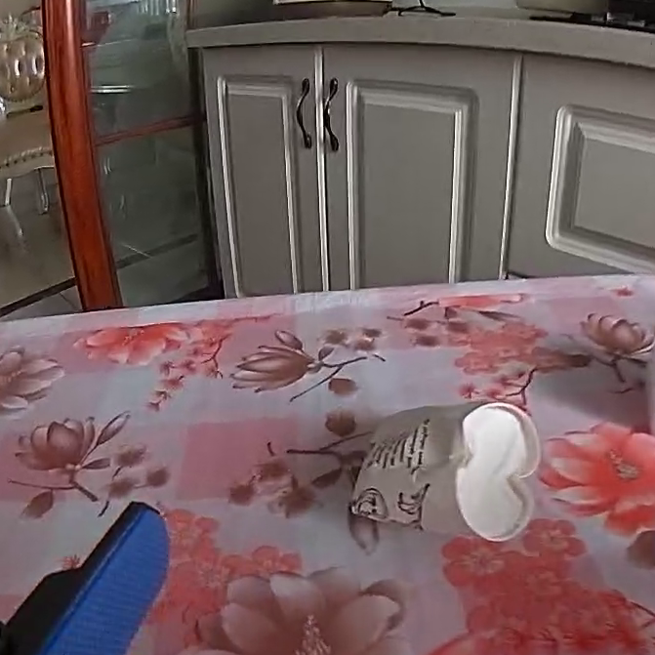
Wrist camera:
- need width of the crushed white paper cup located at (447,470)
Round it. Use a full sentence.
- The crushed white paper cup located at (447,470) measures 7 centimetres across.
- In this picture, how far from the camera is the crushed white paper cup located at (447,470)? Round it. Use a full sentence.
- The depth of the crushed white paper cup located at (447,470) is 21 centimetres.
